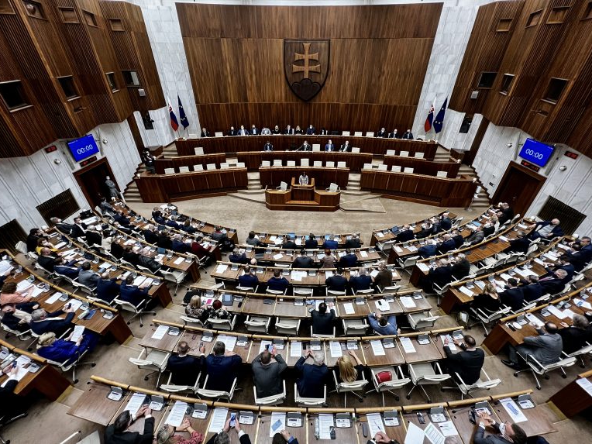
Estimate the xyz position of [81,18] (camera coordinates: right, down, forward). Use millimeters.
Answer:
(-8797, -8341, 10935)

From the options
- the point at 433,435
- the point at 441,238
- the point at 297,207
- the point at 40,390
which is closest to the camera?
the point at 433,435

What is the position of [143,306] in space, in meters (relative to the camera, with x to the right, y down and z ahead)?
(-3.90, 2.16, 6.82)

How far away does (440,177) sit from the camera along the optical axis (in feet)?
44.5

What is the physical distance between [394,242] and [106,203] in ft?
38.8

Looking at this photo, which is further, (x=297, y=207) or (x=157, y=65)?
(x=157, y=65)

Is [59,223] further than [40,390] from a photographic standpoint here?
Yes

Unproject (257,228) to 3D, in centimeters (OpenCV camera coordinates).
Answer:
(-172, 28, 1195)

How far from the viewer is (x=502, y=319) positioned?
5.91 meters

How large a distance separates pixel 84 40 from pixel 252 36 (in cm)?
895

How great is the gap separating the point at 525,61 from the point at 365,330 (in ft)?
41.6

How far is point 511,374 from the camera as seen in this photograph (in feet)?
18.8

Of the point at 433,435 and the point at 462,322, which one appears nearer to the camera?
the point at 433,435

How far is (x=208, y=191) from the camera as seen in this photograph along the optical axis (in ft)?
48.2

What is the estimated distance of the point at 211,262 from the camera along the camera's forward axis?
9451 mm

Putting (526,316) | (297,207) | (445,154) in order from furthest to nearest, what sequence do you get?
(445,154) → (297,207) → (526,316)

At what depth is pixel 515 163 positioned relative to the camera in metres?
12.0

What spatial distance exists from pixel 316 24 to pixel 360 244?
14.3m

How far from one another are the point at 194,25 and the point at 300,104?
25.6 feet

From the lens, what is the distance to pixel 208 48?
16.6 m

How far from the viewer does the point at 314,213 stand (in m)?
13.2

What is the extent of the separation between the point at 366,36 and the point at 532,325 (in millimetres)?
17036

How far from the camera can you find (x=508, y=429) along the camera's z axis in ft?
11.8
